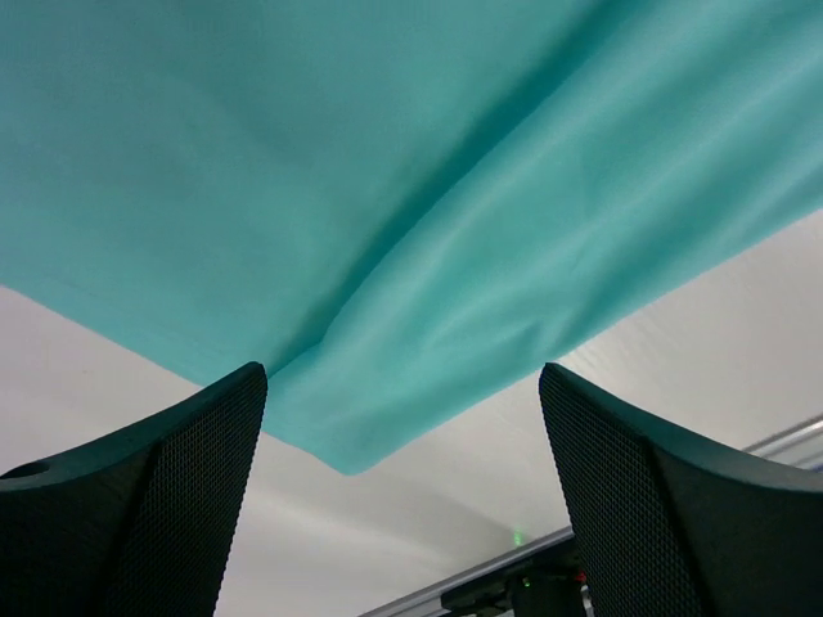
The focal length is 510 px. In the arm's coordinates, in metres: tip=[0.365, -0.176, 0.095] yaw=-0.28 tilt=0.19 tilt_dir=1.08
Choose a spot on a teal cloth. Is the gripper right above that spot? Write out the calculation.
Teal cloth: at (392, 202)
Spot straight below the gripper: (395, 232)
Gap right in the image: about -0.001 m
Gap up in the image: about 0.014 m
Image right, in the arm's axes = (cos(yaw), sin(yaw)) = (cos(-0.28), sin(-0.28)) = (0.961, -0.276)
Image up, in the arm's axes = (-sin(yaw), cos(yaw)) = (0.276, 0.961)
Move = gap right * image right + gap up * image up = -0.001 * (0.961, -0.276) + 0.014 * (0.276, 0.961) = (0.003, 0.014) m
Goal = tip + move = (0.365, -0.176) + (0.003, 0.014) = (0.368, -0.162) m
Length of the move = sqrt(0.003^2 + 0.014^2) = 0.014 m
Lined up (within 0.02 m)? 0.014 < 0.02, so yes
